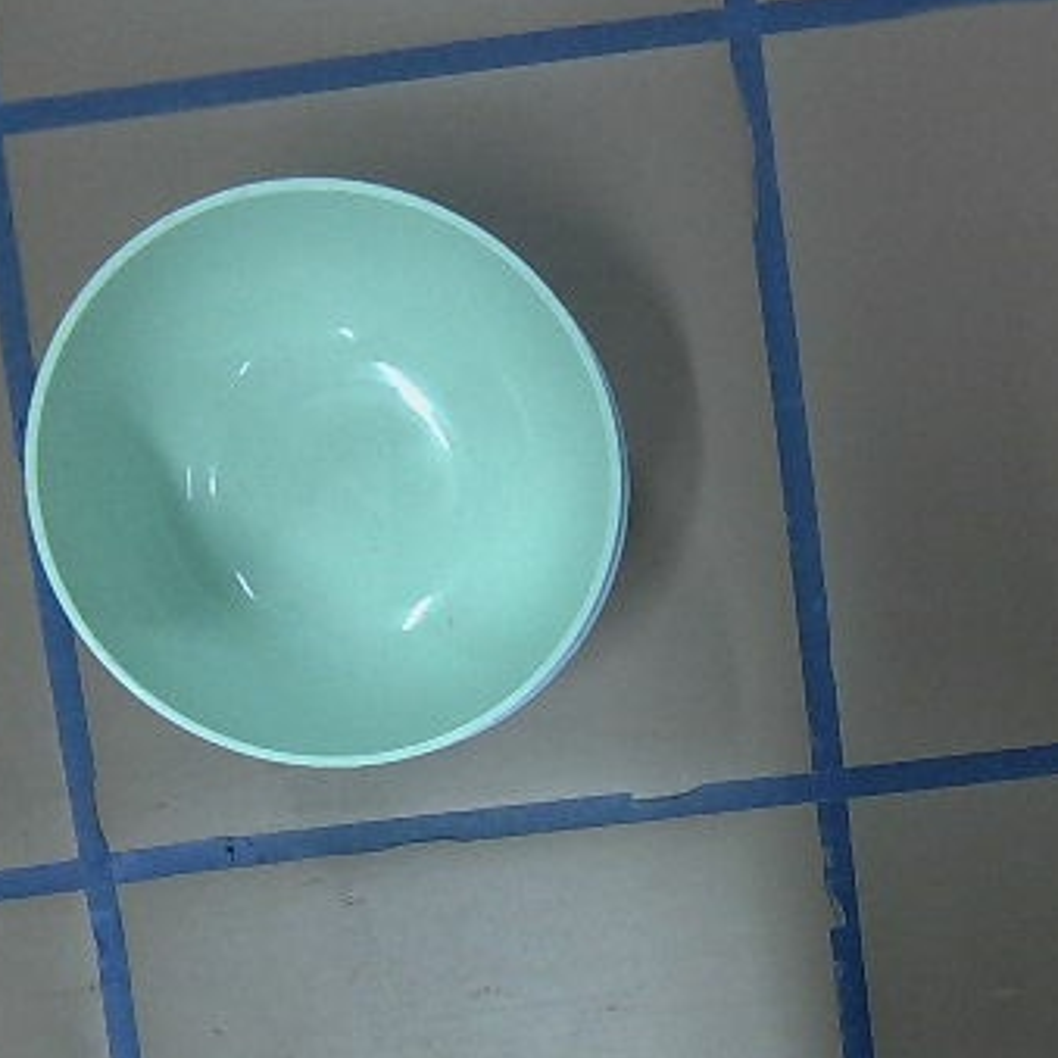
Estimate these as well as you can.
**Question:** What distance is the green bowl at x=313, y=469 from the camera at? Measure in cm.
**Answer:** 44.5 centimetres

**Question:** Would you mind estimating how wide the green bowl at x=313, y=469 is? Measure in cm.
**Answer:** 15.7 centimetres

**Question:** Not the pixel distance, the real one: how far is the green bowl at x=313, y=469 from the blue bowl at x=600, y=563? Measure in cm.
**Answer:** 11.5 centimetres

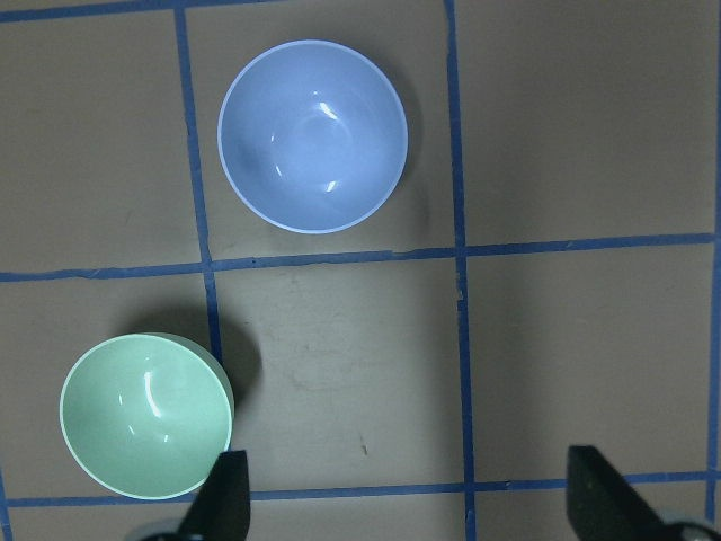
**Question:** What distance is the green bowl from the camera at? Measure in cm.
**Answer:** 50.9 centimetres

